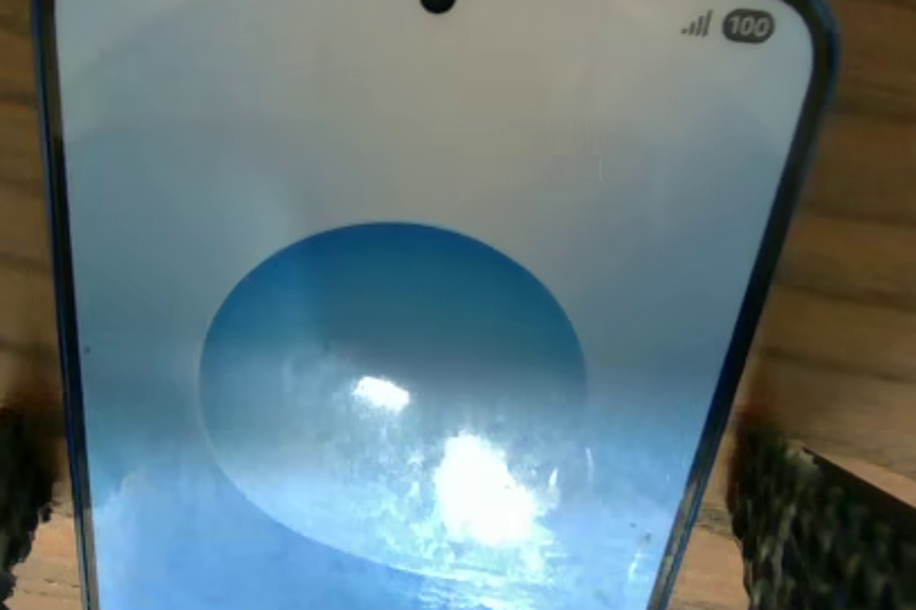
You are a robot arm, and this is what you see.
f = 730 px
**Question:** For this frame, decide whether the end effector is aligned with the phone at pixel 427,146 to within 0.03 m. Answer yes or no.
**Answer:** no

